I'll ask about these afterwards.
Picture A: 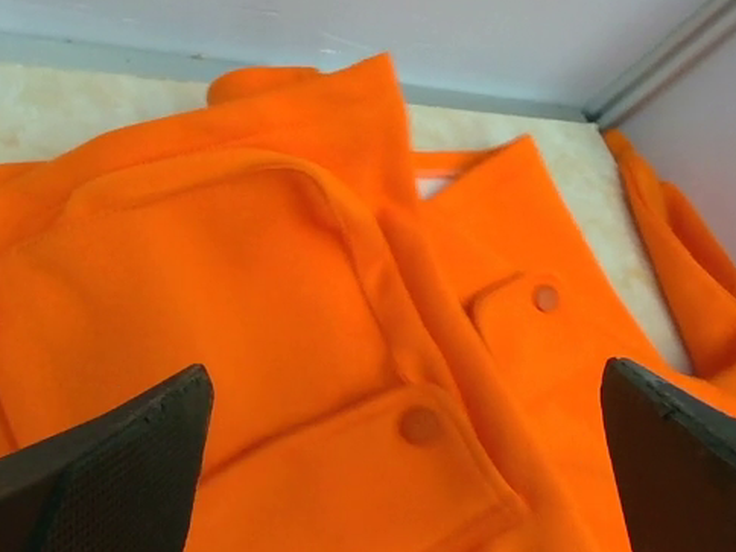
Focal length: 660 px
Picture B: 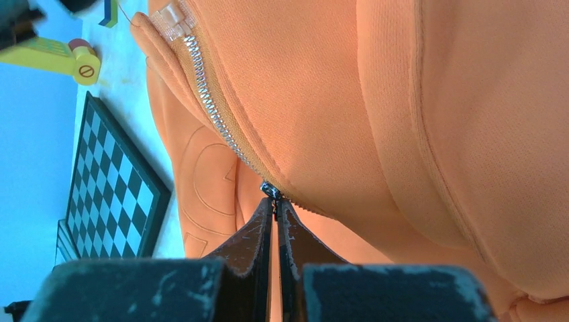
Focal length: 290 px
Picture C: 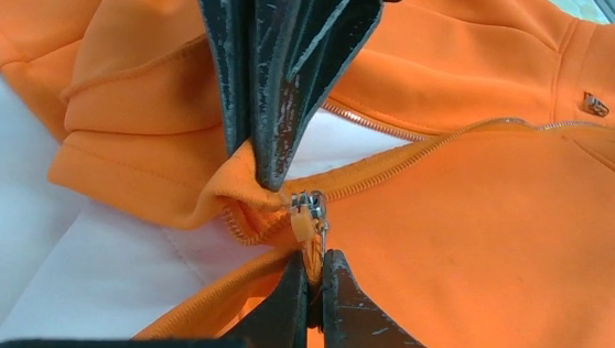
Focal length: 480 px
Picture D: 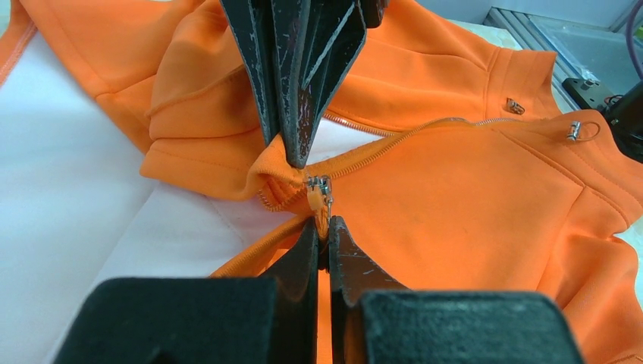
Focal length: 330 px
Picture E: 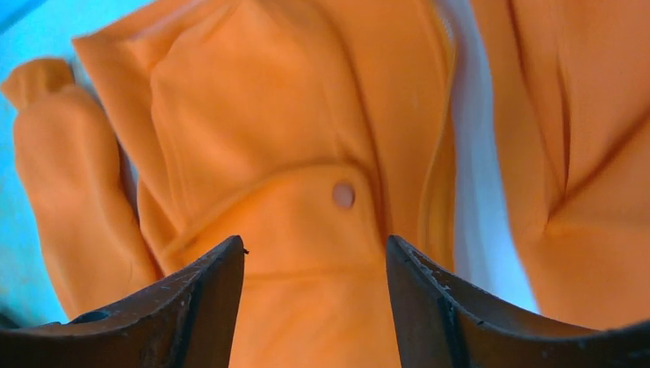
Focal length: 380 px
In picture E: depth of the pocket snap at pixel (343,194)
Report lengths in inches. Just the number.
8.5
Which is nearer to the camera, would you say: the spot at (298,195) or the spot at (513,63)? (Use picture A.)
spot at (298,195)
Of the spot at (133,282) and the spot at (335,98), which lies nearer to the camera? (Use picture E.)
spot at (335,98)
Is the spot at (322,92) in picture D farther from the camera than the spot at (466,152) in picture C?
No
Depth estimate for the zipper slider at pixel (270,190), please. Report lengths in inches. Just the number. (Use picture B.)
5.4
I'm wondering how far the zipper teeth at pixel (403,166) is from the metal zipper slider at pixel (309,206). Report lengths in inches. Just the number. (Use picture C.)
6.7
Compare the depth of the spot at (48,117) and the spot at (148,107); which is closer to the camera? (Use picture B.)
spot at (148,107)
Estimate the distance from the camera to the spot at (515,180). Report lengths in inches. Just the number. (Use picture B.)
4.5
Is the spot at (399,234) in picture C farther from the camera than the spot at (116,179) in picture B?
No
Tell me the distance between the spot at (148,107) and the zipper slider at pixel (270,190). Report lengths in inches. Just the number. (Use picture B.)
13.8
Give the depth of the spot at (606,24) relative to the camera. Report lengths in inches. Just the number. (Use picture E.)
6.0
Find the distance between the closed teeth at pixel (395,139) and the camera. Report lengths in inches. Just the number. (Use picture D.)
11.6
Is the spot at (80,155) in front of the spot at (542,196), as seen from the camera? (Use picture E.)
No
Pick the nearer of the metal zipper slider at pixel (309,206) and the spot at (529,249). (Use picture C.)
metal zipper slider at pixel (309,206)
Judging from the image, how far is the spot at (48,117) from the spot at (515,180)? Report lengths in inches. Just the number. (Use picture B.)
32.7
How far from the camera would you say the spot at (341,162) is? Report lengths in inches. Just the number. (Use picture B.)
5.0
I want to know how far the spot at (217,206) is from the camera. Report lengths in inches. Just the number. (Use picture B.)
10.4
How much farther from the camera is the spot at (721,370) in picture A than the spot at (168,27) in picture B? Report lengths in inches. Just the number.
14.1
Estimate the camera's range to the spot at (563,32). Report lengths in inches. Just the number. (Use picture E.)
6.4
